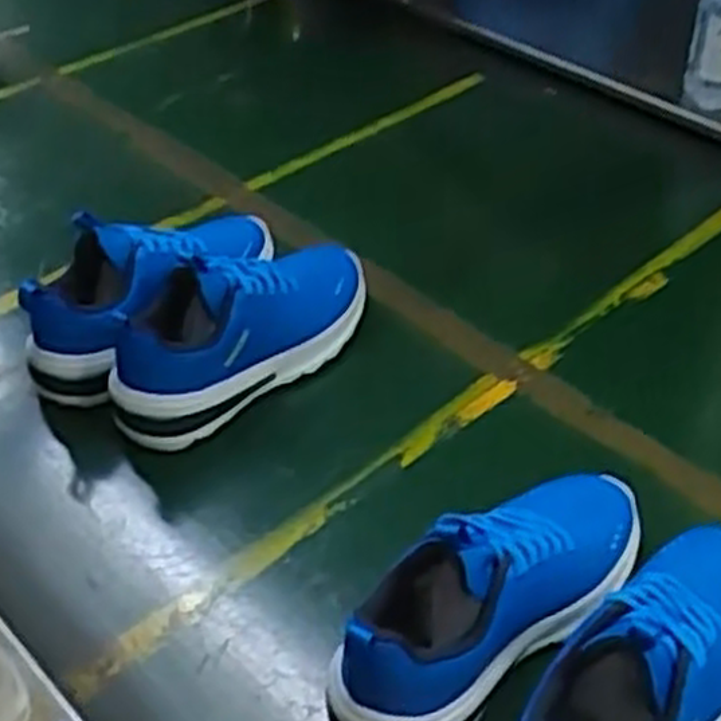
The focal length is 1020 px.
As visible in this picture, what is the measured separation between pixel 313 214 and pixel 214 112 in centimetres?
24.0

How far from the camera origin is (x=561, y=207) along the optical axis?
1.130 m

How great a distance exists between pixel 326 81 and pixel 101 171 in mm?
297

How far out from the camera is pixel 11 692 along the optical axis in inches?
21.43

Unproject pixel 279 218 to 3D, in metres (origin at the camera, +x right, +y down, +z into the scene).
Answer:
(-0.078, -0.139, 0.995)

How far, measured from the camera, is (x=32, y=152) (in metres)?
1.116

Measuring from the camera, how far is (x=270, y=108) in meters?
1.223

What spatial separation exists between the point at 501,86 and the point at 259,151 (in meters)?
0.314

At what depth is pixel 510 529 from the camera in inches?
22.61

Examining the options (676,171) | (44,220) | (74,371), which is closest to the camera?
(74,371)

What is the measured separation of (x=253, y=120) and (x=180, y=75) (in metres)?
0.100

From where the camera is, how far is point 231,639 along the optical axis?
63.6 cm

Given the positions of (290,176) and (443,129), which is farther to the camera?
(443,129)

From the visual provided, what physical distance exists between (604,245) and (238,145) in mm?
461

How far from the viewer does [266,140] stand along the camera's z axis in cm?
126.2

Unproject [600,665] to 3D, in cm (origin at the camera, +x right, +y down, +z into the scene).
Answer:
(12.0, 15.2, 51.5)

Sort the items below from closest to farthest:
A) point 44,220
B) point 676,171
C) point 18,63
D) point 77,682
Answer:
point 77,682 < point 44,220 < point 676,171 < point 18,63

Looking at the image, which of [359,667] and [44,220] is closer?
[359,667]

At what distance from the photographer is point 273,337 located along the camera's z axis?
767 mm

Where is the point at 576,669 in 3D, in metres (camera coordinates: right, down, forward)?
(0.107, 0.152, 0.509)

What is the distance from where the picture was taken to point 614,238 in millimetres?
1159

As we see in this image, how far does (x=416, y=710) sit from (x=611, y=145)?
0.761 meters

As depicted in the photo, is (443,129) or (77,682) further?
(443,129)
